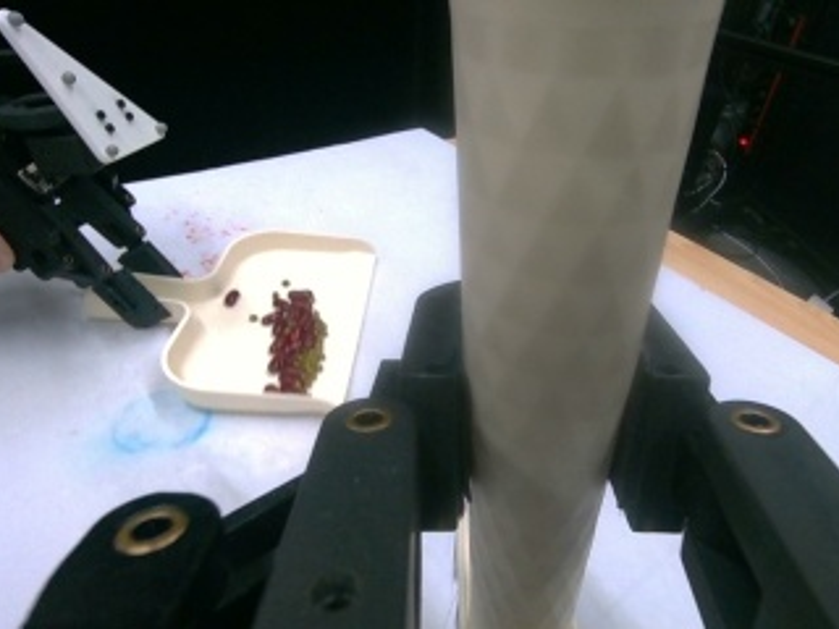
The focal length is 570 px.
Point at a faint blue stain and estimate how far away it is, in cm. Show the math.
Location: (156, 425)
Opposite edges: (114, 421), (208, 421)
Span in pixels = 208 - 114 = 94 px
Physical span ≈ 4.8 cm
Distance = focal length * physical span / span in pixels = 570 * 4.8 / 94 = 29.1 cm
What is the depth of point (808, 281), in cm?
174.1
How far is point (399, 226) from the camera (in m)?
0.498
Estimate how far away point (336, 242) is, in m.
0.451
